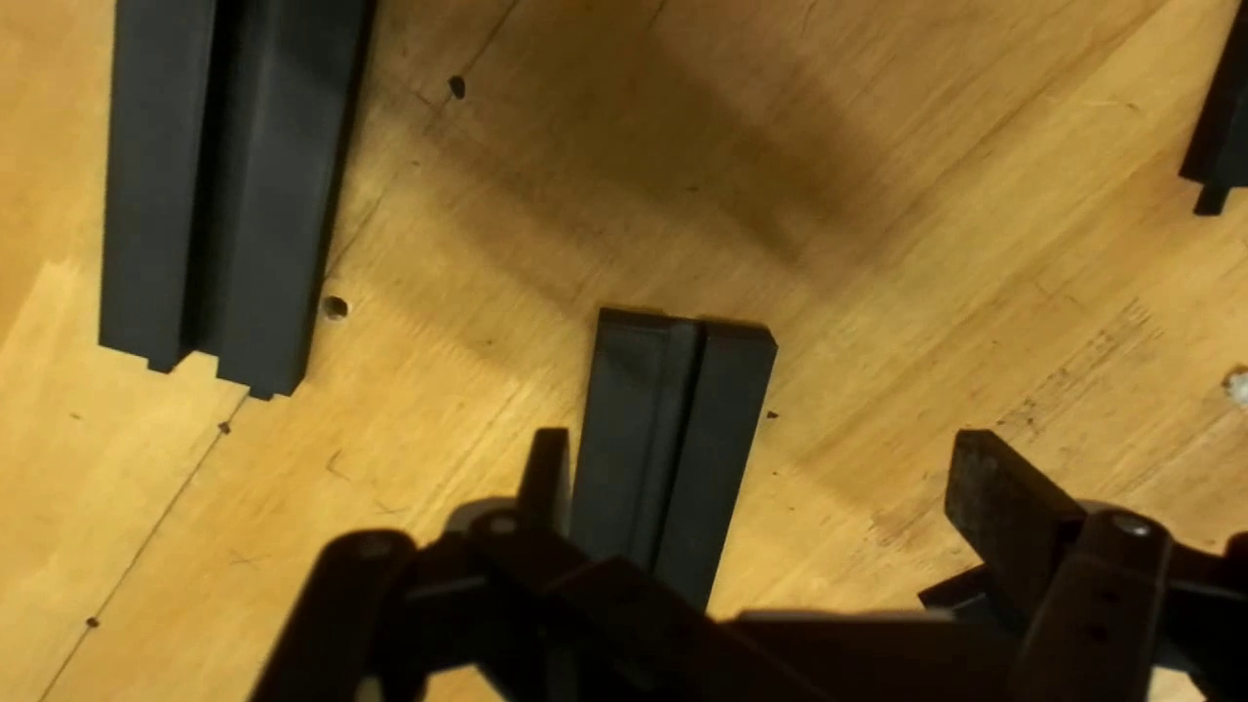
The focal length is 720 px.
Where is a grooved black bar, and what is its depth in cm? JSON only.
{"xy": [738, 354], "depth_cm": 25.6}
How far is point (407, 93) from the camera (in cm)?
22.5
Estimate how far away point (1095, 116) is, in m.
0.23
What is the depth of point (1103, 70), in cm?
22.9
